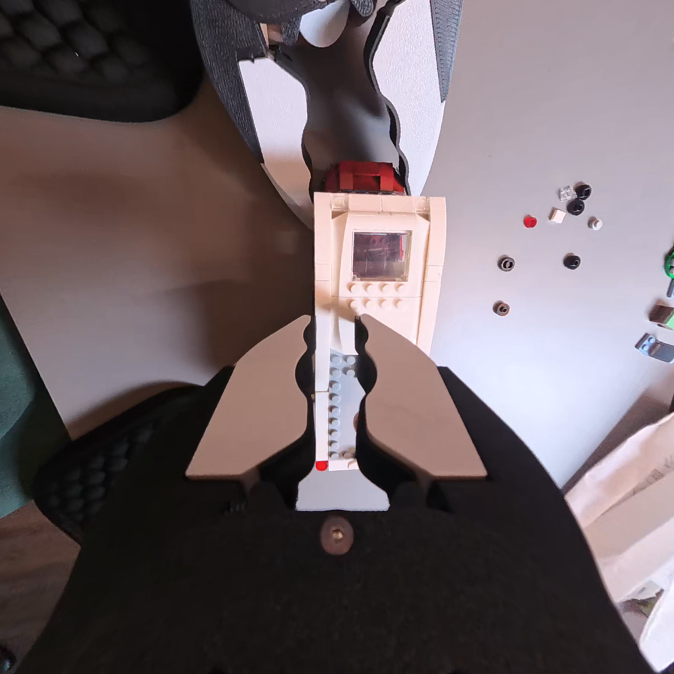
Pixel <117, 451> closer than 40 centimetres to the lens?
yes
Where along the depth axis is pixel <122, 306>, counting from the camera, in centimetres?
I'd estimate 20.7 centimetres.
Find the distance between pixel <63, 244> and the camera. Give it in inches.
Depth: 7.5 inches.
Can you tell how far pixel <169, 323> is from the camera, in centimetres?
That's 21.5 centimetres.
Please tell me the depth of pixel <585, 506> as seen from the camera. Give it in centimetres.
Maybe 29.9 centimetres.
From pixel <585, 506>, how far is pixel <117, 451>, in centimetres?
My estimate is 44.9 centimetres.
